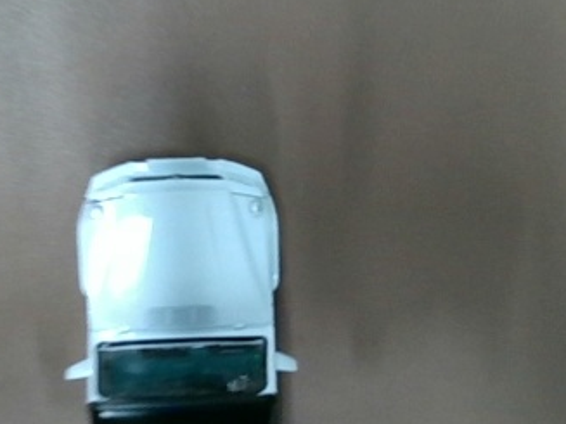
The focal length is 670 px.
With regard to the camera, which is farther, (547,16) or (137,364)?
(547,16)

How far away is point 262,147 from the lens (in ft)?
0.617

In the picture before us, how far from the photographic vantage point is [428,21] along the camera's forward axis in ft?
0.616

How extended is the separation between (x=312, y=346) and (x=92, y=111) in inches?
3.66

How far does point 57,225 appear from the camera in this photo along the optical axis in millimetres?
184

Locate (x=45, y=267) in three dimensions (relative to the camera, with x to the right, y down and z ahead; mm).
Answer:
(-68, 16, 185)

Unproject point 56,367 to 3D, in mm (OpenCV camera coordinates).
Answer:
(-67, 46, 191)

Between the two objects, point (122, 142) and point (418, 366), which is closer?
point (122, 142)

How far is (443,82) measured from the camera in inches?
7.53

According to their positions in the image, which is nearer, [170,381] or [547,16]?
[170,381]

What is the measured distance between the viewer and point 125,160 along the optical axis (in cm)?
18.3

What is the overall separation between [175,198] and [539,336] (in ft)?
0.391

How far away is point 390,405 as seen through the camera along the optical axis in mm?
207

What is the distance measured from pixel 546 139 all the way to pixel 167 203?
110mm

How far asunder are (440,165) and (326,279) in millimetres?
46

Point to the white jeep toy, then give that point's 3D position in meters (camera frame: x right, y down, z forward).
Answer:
(177, 308), at (-0.026, 0.023, 0.161)

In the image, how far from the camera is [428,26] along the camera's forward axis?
0.188 m

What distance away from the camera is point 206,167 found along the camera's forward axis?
6.62 inches
